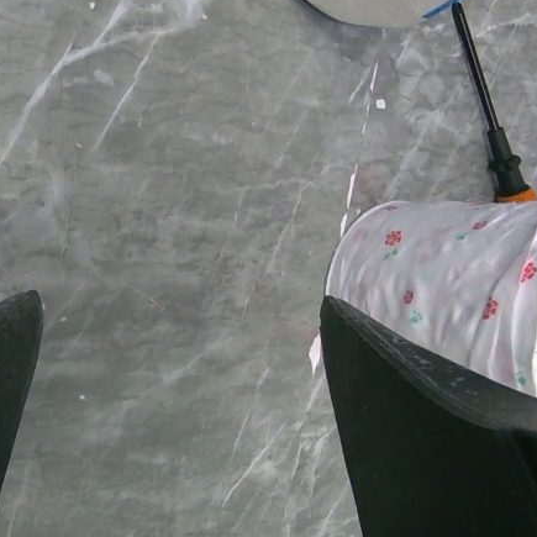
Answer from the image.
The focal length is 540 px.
- If the gripper swept sideways toward the white paper towel roll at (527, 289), which of its sides, right or left, would the gripper reach last, as seen from the camera?
= right
- Which half of the frame is the worse place to drop a tool that must not touch the white paper towel roll, right or left?
= right
